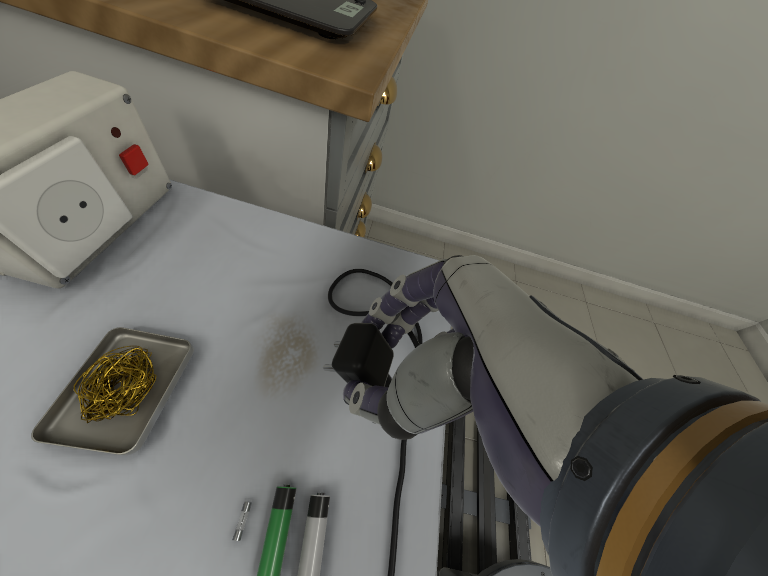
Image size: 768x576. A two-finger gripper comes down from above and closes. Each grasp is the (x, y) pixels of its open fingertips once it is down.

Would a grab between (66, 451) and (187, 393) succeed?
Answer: No

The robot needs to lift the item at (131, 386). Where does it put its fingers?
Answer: [[77, 437], [164, 345]]

